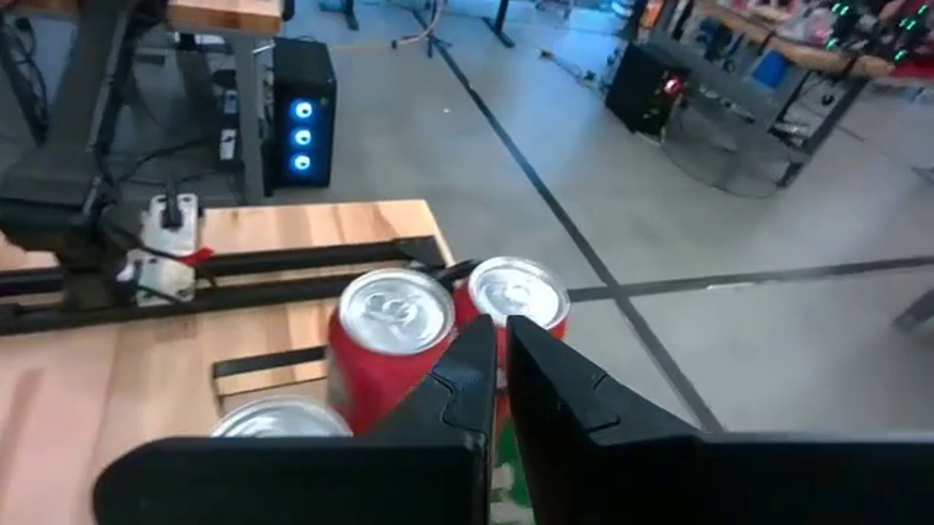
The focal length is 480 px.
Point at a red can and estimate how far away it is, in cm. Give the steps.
Position in the image: (390, 325)
Endpoints: (327, 392), (434, 281)
Size in pixels = sqrt((434 - 327)^2 + (392 - 281)^2) = 154 px
Real size ≈ 7.6 cm
Distance = focal length * real size / size in pixels = 480 * 7.6 / 154 = 23.7 cm
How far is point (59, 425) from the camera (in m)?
0.407
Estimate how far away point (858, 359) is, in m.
1.953
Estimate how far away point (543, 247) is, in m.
2.102
